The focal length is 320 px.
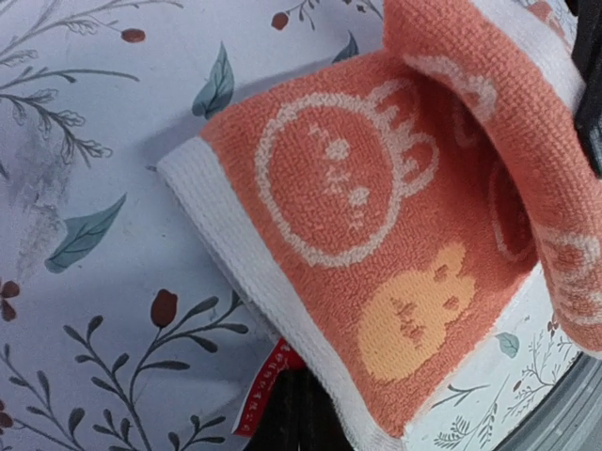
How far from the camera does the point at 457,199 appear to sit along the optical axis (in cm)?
10.9

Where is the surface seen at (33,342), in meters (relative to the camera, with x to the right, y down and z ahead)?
(-0.080, 0.037, 0.069)

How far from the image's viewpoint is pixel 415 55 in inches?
2.77

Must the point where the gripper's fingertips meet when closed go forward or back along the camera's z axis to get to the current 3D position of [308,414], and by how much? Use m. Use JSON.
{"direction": "back", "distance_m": 0.026}

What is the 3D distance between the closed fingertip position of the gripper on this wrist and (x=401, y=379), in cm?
3.8

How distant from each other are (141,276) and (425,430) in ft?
0.438

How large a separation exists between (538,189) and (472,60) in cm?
3.6

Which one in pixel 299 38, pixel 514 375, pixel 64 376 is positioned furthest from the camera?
pixel 514 375

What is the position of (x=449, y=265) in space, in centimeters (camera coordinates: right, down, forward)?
(5.5, 1.6, 10.8)

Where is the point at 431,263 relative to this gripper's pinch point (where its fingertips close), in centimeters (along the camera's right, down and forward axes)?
(4.6, -3.7, 1.1)

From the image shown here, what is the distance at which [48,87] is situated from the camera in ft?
0.234

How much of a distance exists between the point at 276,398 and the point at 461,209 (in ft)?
0.300

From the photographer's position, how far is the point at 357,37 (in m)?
0.106

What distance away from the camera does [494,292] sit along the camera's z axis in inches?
4.66

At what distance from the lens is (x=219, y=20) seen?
0.089 m

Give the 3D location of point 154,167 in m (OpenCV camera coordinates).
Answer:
(-0.040, -0.015, 0.083)

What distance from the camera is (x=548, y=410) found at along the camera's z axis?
0.168 m

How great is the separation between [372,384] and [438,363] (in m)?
0.030

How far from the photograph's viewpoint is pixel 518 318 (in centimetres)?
13.7

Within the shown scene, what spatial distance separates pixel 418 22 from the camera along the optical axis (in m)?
0.062

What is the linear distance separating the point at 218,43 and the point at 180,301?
0.080 m

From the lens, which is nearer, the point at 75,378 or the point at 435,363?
the point at 75,378

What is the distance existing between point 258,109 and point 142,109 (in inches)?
1.38

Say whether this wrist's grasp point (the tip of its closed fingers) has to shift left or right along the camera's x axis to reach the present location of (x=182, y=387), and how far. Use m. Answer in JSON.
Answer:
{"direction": "left", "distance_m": 0.036}

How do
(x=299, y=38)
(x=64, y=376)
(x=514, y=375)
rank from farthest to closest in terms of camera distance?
(x=514, y=375) > (x=299, y=38) > (x=64, y=376)

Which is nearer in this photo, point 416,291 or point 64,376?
point 64,376
